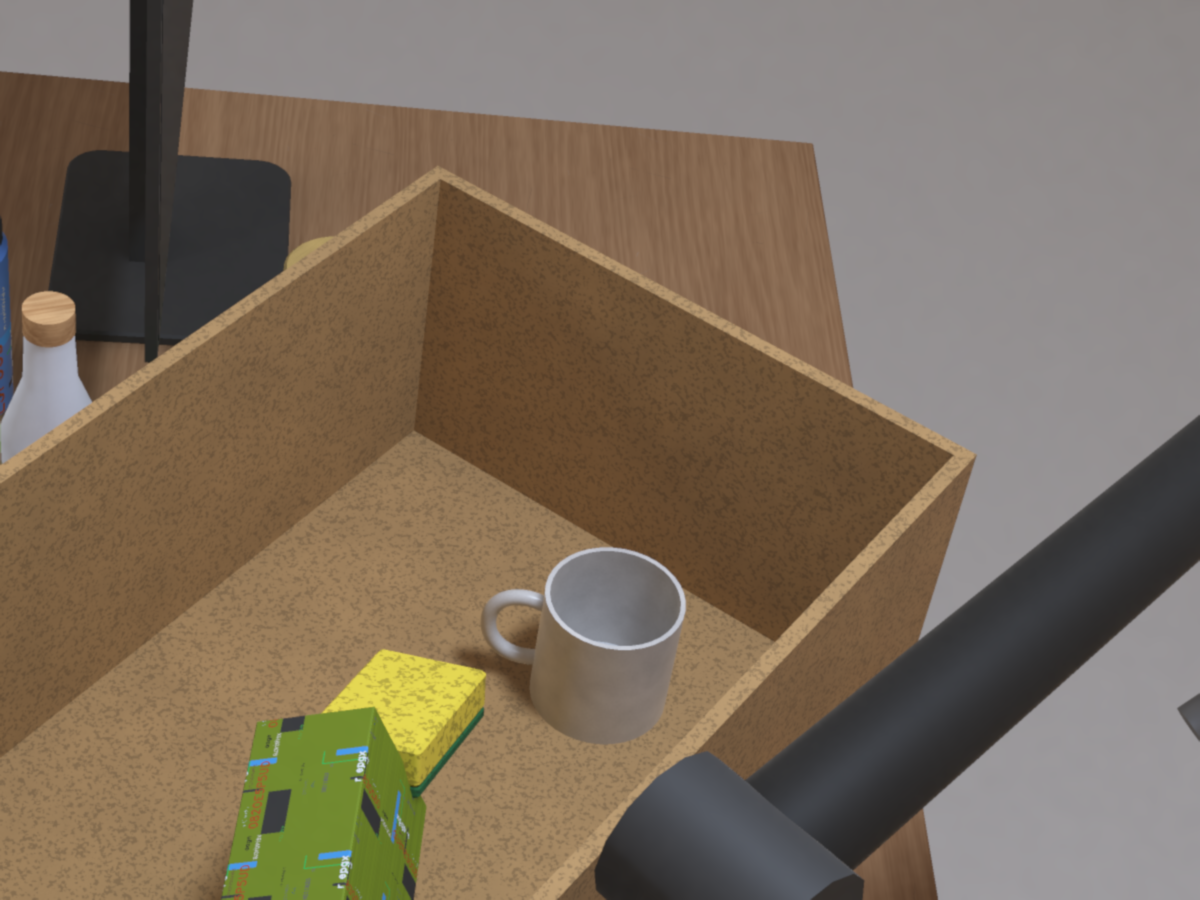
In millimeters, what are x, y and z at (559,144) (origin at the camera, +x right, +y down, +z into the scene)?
(-33, -248, 2000)

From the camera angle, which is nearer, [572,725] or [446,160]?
[572,725]

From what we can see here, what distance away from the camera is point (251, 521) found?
1.581 meters

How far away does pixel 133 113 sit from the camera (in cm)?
171.6

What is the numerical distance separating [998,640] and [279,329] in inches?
24.23

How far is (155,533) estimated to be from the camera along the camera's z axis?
148.5 centimetres

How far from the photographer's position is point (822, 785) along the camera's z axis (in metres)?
0.927

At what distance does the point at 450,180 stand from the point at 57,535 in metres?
0.355

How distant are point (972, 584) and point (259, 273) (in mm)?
1457

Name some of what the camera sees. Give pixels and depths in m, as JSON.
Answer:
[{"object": "mug", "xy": [589, 671], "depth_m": 1.485}]

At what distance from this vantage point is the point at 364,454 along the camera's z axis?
167.1 centimetres

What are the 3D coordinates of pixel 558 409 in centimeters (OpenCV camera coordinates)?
(-2.7, -2.7, 161.9)

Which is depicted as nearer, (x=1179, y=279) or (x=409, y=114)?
(x=409, y=114)

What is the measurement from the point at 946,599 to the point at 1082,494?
29.7cm

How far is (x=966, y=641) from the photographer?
1011 mm

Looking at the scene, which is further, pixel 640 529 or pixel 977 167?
pixel 977 167

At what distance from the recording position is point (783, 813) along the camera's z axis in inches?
35.88

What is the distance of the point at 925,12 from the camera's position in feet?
13.246
